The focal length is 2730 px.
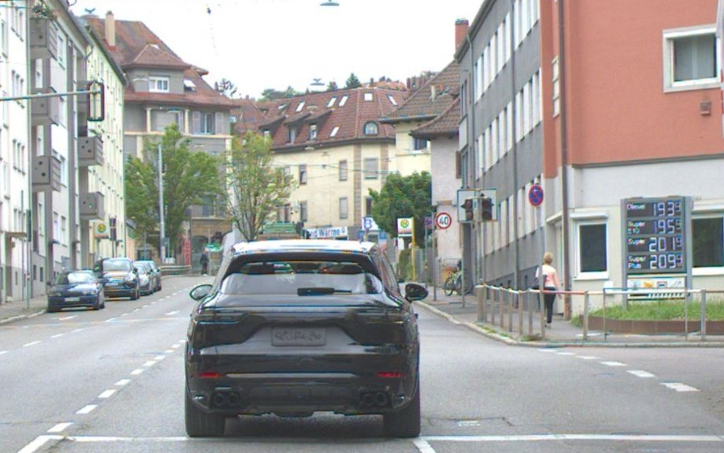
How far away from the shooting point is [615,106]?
64657 mm

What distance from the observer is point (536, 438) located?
22979 millimetres

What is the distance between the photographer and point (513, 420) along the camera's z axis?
25.6 meters

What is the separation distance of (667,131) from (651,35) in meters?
2.29

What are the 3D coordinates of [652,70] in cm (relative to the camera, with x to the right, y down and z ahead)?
(679, -361, 6389)

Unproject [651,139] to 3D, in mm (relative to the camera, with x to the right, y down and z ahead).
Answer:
(6772, -2013, 63841)

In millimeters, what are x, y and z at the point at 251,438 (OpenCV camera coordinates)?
(-936, 1770, 22932)

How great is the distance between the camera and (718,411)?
2622 cm

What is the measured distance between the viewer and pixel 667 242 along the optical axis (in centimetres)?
5552

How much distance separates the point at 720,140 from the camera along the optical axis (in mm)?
62498

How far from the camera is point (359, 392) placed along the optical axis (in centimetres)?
2160

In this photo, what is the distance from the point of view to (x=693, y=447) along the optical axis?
22139 mm

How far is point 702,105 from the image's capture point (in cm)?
6288

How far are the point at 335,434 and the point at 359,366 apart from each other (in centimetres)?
214
